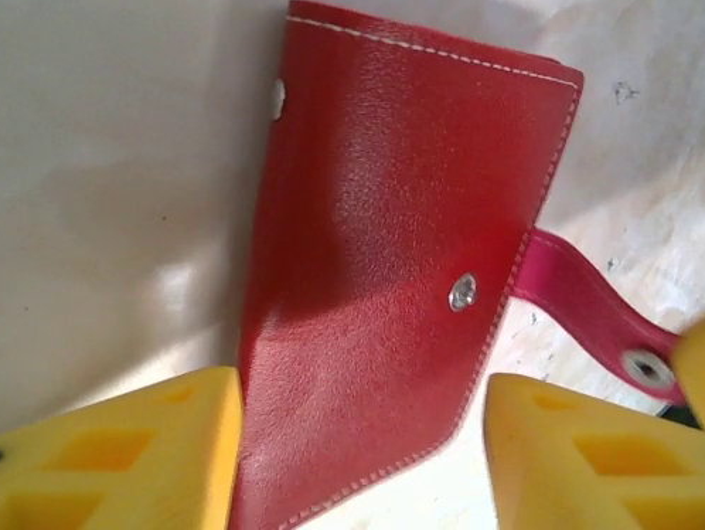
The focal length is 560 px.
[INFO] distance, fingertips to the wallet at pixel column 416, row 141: 0.045 meters.
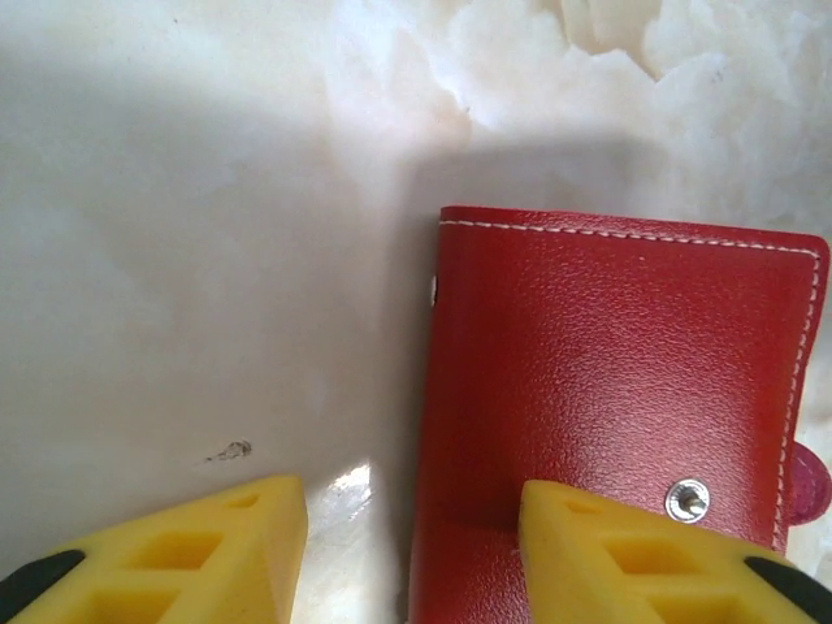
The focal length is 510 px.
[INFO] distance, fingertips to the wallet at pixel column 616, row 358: 0.046 meters.
